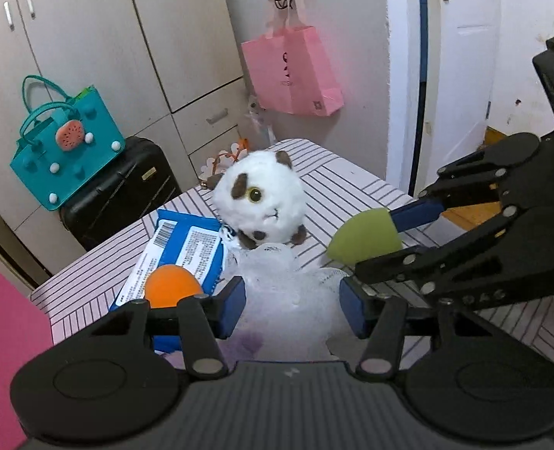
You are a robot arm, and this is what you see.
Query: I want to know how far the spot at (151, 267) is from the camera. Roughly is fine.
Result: 9 inches
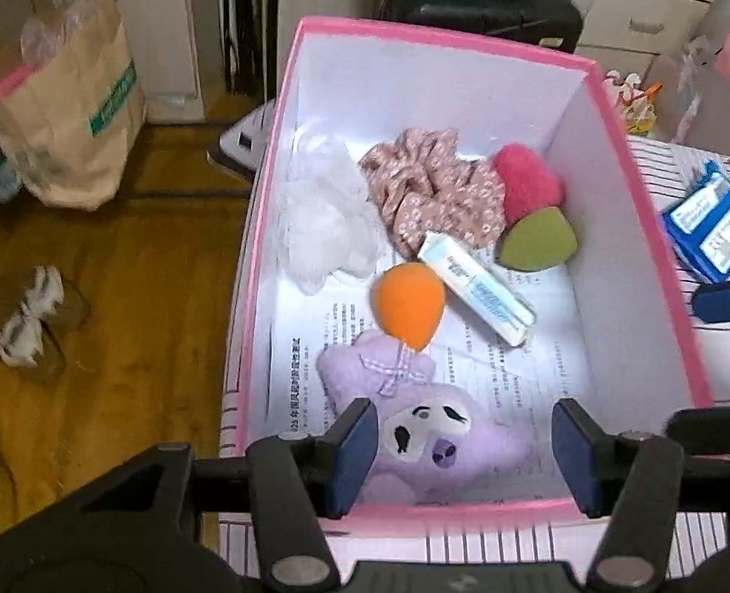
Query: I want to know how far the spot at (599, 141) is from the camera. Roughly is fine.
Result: 12 inches
